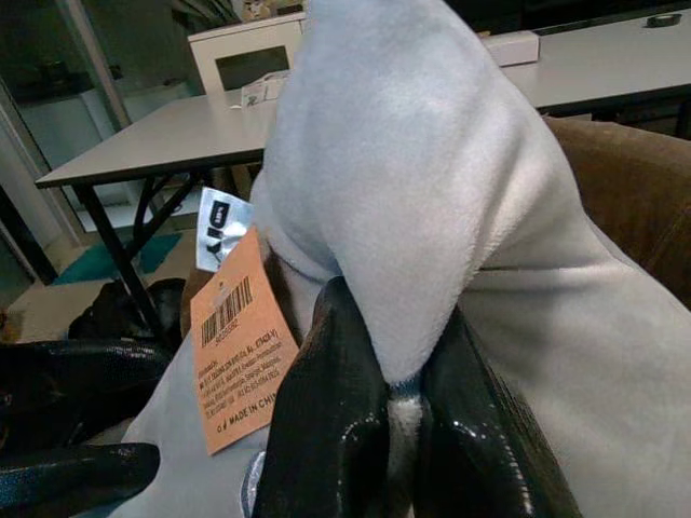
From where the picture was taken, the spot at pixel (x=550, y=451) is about 6.1 cm away.
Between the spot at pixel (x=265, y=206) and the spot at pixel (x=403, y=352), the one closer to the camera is the spot at pixel (x=403, y=352).
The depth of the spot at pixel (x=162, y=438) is 15.2 cm.
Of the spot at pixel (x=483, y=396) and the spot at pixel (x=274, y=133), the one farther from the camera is the spot at pixel (x=274, y=133).
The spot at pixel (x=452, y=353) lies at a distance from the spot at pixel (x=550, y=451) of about 1.9 cm.
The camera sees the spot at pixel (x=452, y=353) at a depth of 6.5 cm.
